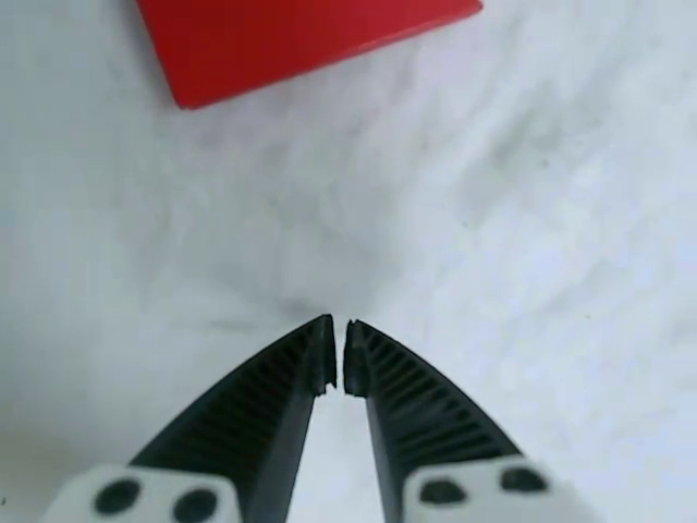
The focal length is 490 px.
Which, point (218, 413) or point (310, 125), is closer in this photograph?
point (218, 413)

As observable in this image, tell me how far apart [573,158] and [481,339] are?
2.00 inches

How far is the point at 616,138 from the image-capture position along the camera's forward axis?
11.8 centimetres

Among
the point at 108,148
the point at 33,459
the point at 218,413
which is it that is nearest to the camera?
the point at 218,413

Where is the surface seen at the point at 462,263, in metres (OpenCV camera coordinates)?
(0.026, 0.000, 0.125)

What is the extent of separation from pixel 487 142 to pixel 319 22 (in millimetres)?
47

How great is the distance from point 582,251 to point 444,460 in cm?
7.1

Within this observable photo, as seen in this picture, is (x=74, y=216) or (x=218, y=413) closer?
(x=218, y=413)

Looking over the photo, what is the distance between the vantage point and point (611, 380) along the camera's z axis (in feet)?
0.446

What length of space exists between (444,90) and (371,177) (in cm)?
2.6

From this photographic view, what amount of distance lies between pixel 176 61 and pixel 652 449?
0.526 feet

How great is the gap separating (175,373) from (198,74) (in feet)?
0.246

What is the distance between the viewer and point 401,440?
0.086 meters

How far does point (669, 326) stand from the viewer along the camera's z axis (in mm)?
132

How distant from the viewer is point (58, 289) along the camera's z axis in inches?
4.81

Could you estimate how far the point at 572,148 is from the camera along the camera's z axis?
0.118 m

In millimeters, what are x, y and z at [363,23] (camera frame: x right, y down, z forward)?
(0, -49, 101)

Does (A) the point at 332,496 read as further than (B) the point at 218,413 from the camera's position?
Yes

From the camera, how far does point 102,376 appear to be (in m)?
0.129

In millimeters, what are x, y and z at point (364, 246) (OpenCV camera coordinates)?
(1, -4, 123)

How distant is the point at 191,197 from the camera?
0.386ft

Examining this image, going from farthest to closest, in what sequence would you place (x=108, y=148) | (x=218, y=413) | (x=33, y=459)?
(x=33, y=459), (x=108, y=148), (x=218, y=413)

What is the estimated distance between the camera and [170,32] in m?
0.099
